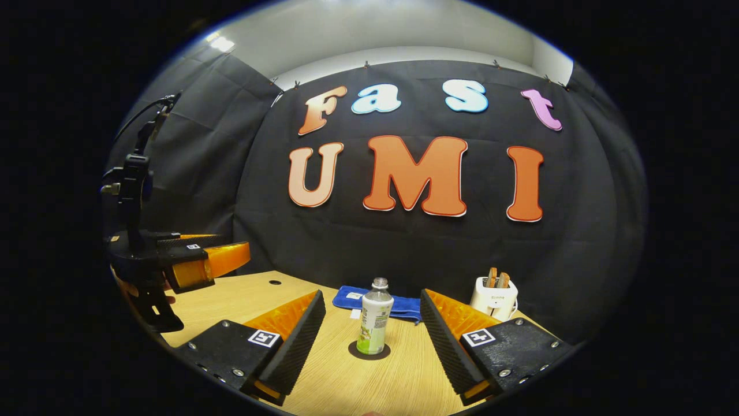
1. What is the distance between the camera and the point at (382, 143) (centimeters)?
Around 63.6 cm.
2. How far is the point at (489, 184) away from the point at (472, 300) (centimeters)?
40.2 cm
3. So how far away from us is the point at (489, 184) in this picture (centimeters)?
The depth is 50.2 cm.
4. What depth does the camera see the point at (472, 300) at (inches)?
The point at (472, 300) sits about 15.6 in away.
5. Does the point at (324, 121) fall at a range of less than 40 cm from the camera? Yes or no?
no
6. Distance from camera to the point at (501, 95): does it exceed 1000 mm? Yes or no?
no
